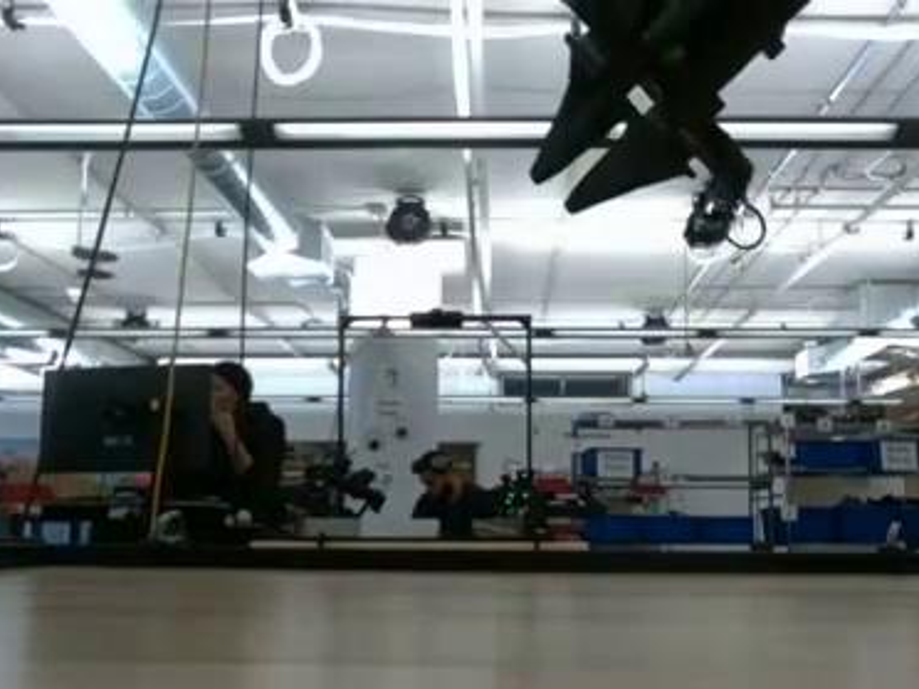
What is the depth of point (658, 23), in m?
0.434
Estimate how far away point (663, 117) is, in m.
0.485
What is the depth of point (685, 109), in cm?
46.1
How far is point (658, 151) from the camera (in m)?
0.478
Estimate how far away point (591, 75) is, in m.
0.451
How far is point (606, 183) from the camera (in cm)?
49.1
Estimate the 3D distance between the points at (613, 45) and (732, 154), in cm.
12.0
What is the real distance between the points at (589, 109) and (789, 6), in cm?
11.5
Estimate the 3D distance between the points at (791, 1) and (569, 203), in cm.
15.9
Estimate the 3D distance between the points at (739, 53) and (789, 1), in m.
0.033
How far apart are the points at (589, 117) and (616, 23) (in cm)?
5.5
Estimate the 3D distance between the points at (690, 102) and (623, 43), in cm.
8.3
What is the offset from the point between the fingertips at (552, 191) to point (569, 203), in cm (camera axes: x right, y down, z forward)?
1.2, 0.4, 1.1
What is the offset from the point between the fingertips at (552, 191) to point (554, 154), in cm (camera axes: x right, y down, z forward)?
-0.1, -1.2, -3.1
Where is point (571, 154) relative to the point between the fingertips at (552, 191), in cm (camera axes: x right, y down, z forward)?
0.9, -1.1, -3.4
